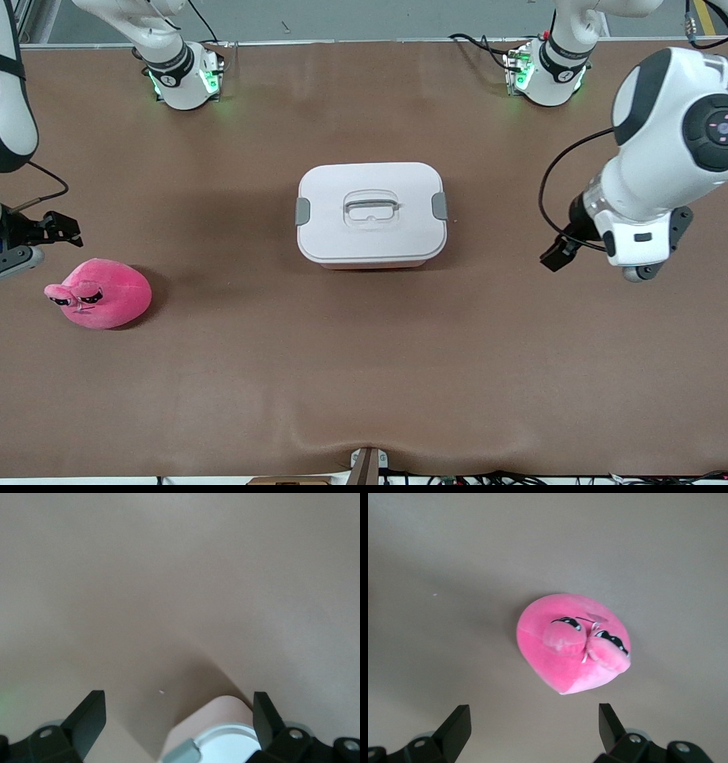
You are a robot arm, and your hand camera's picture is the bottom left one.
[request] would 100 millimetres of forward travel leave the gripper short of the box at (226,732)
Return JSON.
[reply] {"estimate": true}
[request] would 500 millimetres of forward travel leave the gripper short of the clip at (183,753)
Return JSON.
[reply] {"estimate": false}
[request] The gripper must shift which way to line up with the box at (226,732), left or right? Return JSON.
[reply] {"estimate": "right"}
